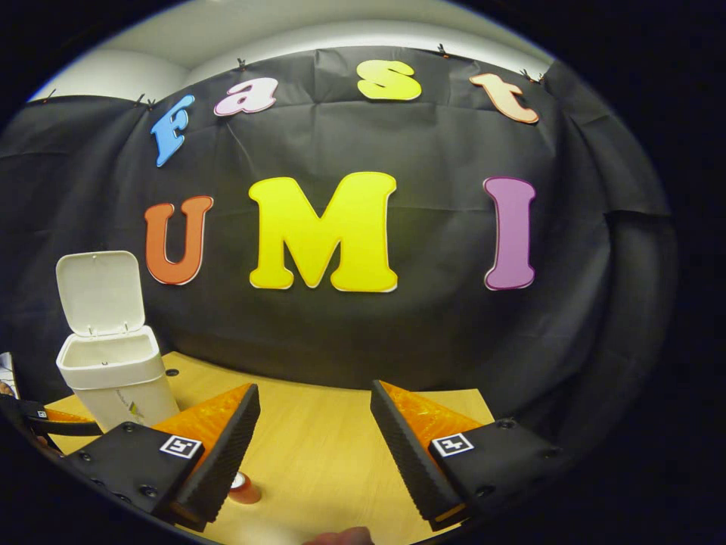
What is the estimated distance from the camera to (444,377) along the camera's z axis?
1.996ft

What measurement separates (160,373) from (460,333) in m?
0.646

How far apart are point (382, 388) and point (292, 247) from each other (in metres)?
0.474

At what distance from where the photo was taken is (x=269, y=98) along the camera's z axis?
519 mm

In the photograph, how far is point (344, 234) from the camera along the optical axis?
0.535 meters

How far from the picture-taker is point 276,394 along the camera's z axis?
0.568 m

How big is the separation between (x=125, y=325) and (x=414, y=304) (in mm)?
671

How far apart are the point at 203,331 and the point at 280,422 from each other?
1.257ft

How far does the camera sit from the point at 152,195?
0.535m

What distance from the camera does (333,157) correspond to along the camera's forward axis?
530 millimetres

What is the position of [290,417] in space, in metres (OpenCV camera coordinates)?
(-0.163, 0.410, 0.482)

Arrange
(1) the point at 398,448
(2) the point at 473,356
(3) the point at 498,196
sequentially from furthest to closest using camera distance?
(2) the point at 473,356, (3) the point at 498,196, (1) the point at 398,448

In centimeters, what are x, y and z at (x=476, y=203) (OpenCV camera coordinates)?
(27.2, -17.8, 50.3)

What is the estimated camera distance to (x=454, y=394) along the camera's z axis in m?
0.612

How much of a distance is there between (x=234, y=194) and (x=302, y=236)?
0.784 ft

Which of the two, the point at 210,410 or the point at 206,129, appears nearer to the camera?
the point at 210,410

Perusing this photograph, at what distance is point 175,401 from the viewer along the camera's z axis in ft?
0.935

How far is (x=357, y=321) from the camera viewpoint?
1.845ft

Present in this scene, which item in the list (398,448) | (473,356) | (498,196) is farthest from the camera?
(473,356)

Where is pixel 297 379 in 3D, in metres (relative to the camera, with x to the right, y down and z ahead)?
(-0.181, 0.360, 0.633)

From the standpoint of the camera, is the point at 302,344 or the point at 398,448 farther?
the point at 302,344

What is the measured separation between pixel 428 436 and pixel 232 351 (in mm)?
695

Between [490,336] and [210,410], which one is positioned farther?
[490,336]
